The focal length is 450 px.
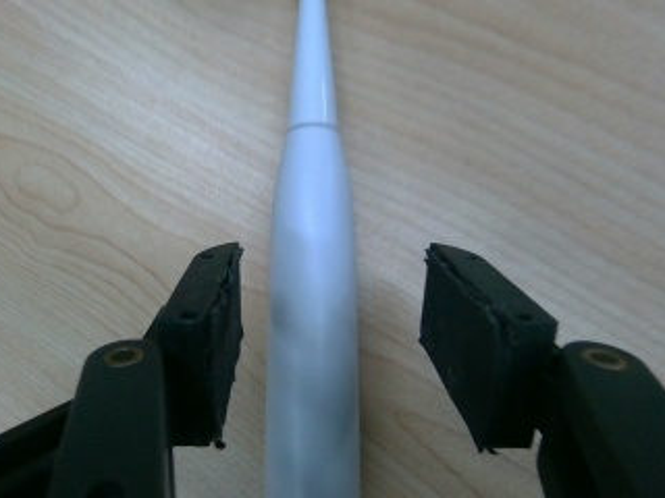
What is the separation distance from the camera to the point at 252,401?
13.3cm

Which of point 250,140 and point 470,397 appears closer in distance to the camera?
point 470,397

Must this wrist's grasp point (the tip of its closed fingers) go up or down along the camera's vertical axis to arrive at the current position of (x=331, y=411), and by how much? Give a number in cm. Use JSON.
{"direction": "down", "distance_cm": 2.8}

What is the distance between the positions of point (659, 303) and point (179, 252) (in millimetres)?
144

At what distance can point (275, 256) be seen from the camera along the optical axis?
11.4 centimetres

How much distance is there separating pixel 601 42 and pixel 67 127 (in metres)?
0.18

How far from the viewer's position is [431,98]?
0.15 metres

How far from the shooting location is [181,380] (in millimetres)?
70

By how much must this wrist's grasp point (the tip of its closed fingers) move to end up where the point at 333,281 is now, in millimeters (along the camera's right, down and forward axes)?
(1, 2, 4)

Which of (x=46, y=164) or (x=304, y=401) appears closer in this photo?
(x=304, y=401)

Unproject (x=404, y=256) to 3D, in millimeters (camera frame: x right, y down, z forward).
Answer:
(22, 2, 141)

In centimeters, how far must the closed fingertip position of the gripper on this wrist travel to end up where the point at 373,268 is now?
3.0

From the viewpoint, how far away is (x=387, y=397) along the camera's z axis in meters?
0.13

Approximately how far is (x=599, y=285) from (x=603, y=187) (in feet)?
0.10

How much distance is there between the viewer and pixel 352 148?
0.15 m

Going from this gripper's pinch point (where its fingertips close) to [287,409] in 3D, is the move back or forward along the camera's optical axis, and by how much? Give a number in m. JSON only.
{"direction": "back", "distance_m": 0.018}

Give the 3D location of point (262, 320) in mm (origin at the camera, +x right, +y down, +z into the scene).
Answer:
(-21, 22, 137)

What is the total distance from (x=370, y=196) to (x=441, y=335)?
0.06 m

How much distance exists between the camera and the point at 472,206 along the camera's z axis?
0.470 feet

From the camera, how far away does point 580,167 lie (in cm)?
14.6

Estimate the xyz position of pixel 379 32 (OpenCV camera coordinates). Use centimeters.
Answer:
(1.5, -7.2, 15.2)

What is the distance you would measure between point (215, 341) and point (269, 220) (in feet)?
0.24

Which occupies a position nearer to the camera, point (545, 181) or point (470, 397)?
point (470, 397)

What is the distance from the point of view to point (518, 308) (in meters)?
0.07

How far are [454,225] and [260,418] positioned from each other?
8.3 centimetres
